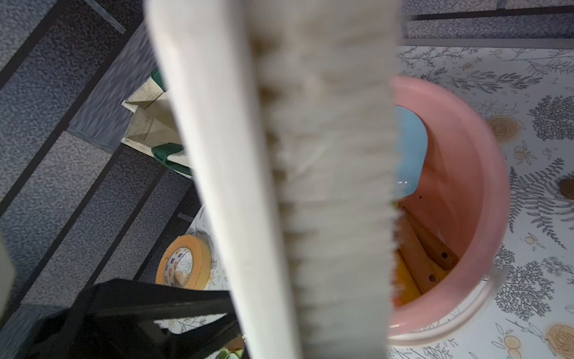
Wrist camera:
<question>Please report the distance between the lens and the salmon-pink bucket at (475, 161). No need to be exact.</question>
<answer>20 centimetres</answer>
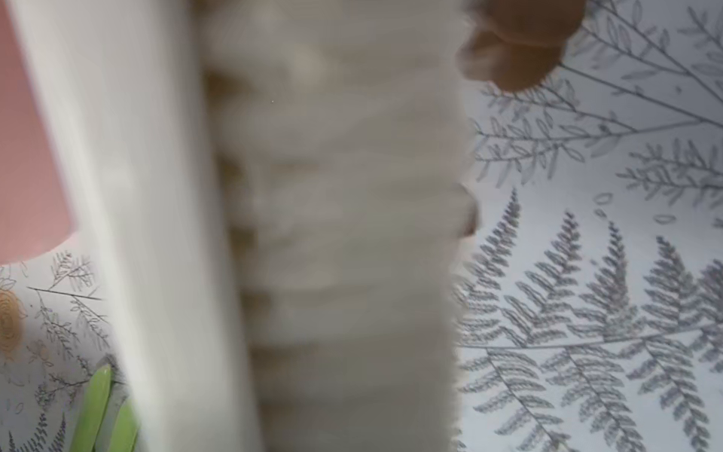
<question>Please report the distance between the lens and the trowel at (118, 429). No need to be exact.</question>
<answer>26 centimetres</answer>
